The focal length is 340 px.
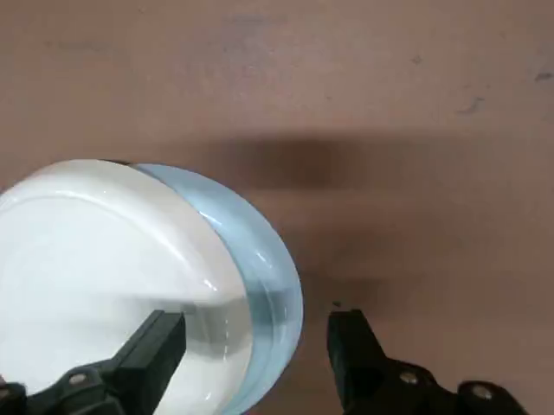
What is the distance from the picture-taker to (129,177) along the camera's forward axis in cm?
15.2

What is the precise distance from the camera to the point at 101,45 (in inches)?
6.96

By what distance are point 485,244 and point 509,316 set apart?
0.163 ft

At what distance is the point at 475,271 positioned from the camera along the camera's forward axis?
0.19m

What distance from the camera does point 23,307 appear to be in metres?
0.16

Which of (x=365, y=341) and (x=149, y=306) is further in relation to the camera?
(x=149, y=306)

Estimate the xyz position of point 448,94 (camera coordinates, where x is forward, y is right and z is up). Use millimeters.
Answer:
(169, 86, 59)

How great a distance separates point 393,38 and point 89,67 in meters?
0.16

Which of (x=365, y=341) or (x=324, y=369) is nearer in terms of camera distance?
(x=365, y=341)

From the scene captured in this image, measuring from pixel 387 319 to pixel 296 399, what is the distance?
0.09m

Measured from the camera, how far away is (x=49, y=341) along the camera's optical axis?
0.525ft

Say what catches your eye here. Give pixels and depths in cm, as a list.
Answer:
- blue IKEA plate (264, 277): 17.6 cm
- white IKEA plate (104, 268): 14.7 cm

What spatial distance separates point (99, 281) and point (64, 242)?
0.90 inches

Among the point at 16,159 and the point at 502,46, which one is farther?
the point at 16,159

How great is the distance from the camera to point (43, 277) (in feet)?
0.49

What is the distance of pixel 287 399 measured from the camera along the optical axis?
8.93 inches

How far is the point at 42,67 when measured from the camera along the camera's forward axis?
0.18 metres

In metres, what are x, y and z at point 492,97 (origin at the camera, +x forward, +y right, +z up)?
(0.168, 0.107, 0.058)
